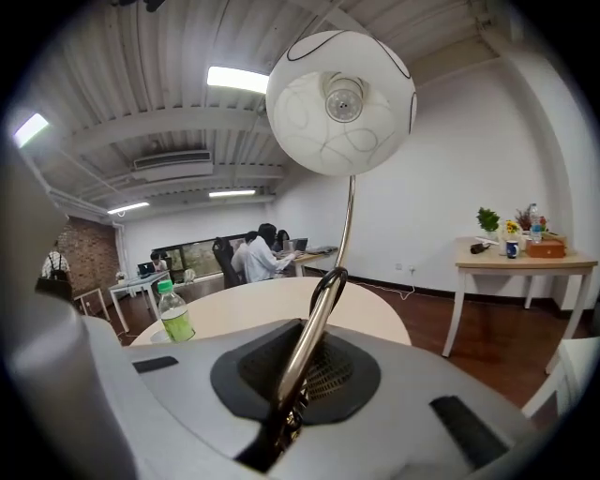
Please tell me the depth of the point at (265,206) as seen from the camera. [feet] No need to be exact. Reply in plain English.
Close to 18 feet.
Say the depth of the point at (324,178). [feet] No need to be exact. Reply in plain English.
I'd say 9 feet.
is the point at (262,153) more distant from the lens than the point at (277,195)
Return a boolean.
False
I want to know how far the point at (178,244) is from the camera. [feet] No need to be exact. Reply in plain English.
Looks like 12 feet.
Depth to the point at (422,313), please. [feet] No need to be exact. Reply in plain English.
That's 4 feet.
Give me the range from the camera to the point at (192,227). [feet] No need to be exact. Reply in plain English.
I'd estimate 13 feet.
how far away is the point at (178,244) from the point at (265,206)
[feet] No need to be exact. Reply in plain English.
They're about 11 feet apart.
Please estimate how far the point at (262,153) lies from the point at (422,313). [feet] No need to be exact. Reply in plain English.
Best guess: 13 feet.
